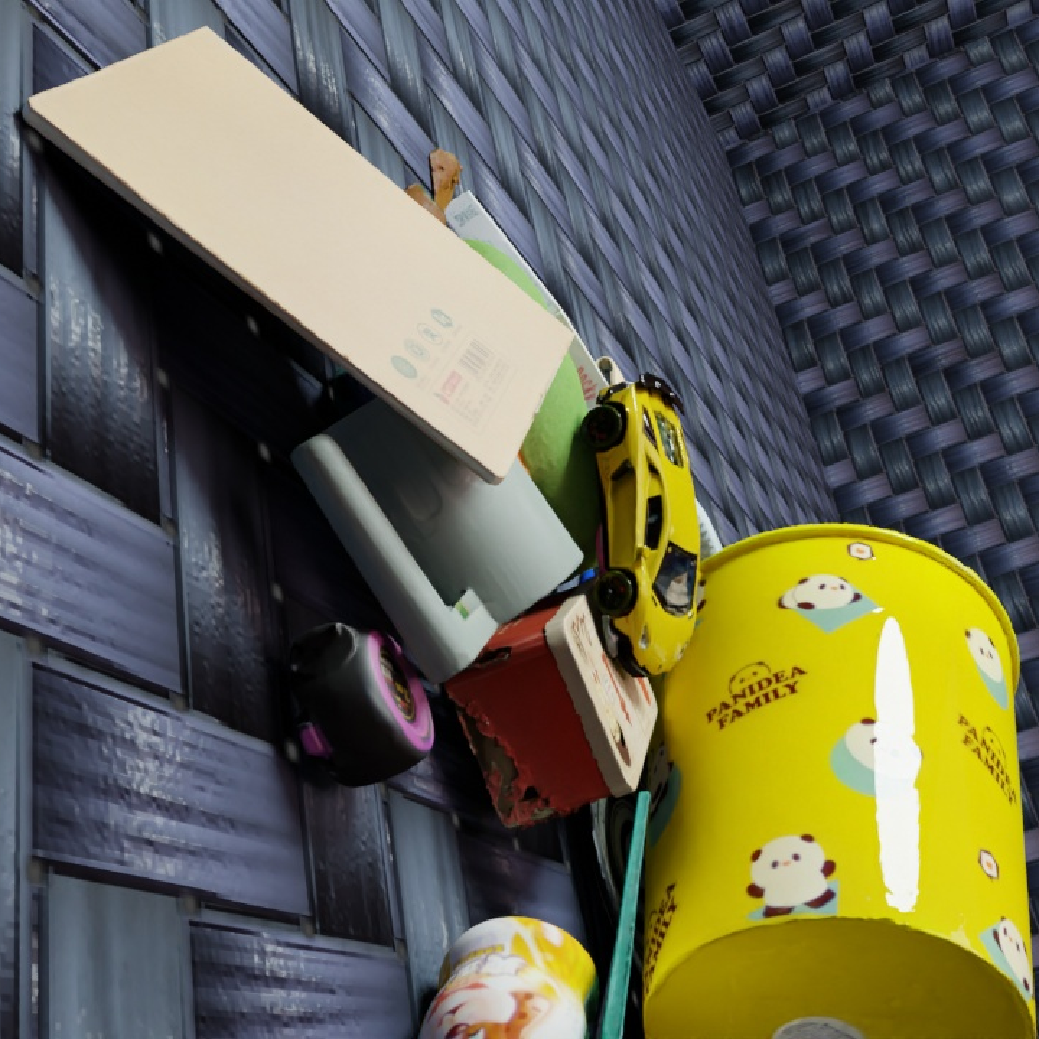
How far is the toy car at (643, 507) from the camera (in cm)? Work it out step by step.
Edges: (639, 378), (657, 676)
Real span ~ 15.2 cm
Span in pixels = sqrt((657 - 639)**2 + (676 - 378)**2) = 299 px
Focal length ~ 1320 px
Depth = focal length * real span / span in pixels = 1320 * 15.2 / 299 = 67.1 cm
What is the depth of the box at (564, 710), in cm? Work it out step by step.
Edges: (519, 617), (595, 802)
Real span ~ 9.9 cm
Span in pixels = sqrt((595 - 519)**2 + (802 - 617)**2) = 200 px
Depth = focal length * real span / span in pixels = 1320 * 9.9 / 200 = 65.3 cm
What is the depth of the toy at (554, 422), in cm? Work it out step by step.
Edges: (430, 154), (598, 560)
Real span ~ 23.2 cm
Span in pixels = sqrt((598 - 430)**2 + (560 - 154)**2) = 439 px
Depth = focal length * real span / span in pixels = 1320 * 23.2 / 439 = 69.8 cm
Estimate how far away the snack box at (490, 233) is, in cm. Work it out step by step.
Edges: (452, 198), (604, 388)
Real span ~ 15.5 cm
Span in pixels = sqrt((604 - 452)**2 + (388 - 198)**2) = 243 px
Depth = focal length * real span / span in pixels = 1320 * 15.5 / 243 = 84.2 cm
